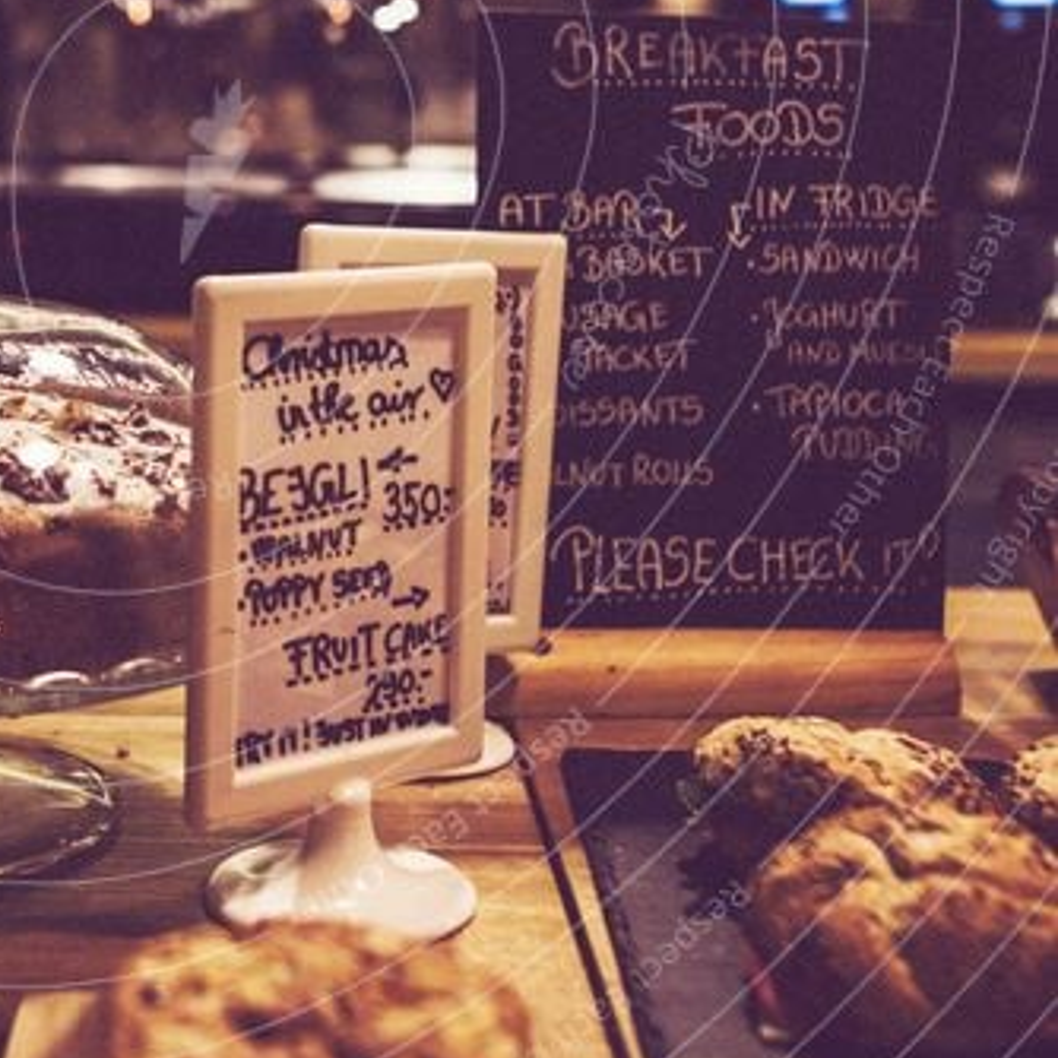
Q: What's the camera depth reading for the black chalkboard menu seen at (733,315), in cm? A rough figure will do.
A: Approximately 191 cm.
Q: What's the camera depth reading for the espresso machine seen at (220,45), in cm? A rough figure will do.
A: Approximately 355 cm.
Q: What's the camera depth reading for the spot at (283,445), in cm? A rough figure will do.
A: Approximately 154 cm.
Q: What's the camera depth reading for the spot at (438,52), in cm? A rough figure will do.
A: Approximately 354 cm.
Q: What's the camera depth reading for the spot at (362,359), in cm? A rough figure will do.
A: Approximately 156 cm.
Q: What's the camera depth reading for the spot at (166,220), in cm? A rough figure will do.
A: Approximately 351 cm.
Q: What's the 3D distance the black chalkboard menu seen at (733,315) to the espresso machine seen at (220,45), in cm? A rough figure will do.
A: Looks like 168 cm.
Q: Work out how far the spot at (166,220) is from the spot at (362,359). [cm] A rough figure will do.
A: Around 195 cm.
